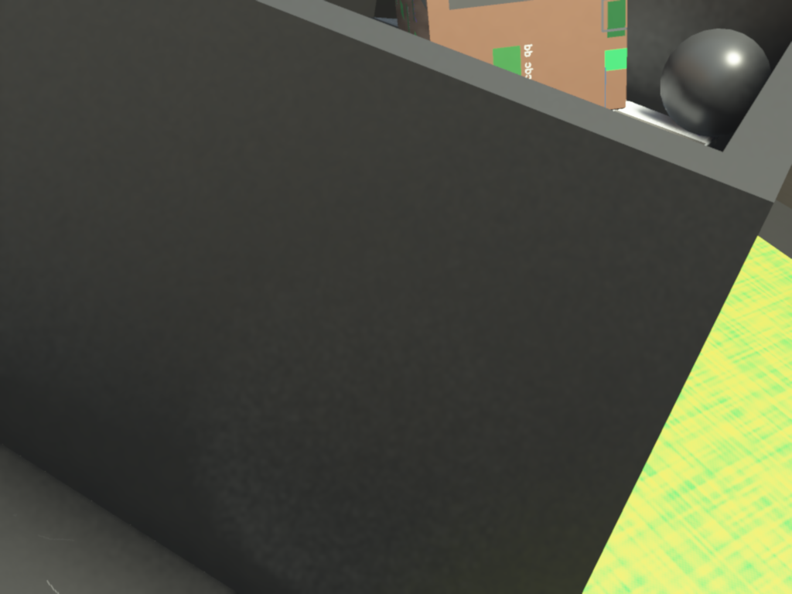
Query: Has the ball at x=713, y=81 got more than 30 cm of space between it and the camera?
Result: yes
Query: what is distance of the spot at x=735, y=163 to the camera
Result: The spot at x=735, y=163 lies at roughly 18.2 cm from the camera.
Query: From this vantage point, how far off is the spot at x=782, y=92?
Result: The camera's distance to the spot at x=782, y=92 comes out to 21.5 cm.
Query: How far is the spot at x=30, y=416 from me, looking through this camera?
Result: The distance from the camera to the spot at x=30, y=416 is 35.1 cm.
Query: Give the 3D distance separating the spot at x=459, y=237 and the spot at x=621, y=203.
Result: The real-world distance between the spot at x=459, y=237 and the spot at x=621, y=203 is approximately 4.0 cm.
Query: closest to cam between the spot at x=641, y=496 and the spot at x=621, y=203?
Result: Looking at the spot at x=641, y=496 and the spot at x=621, y=203, what sits nearer the lens is the spot at x=621, y=203.
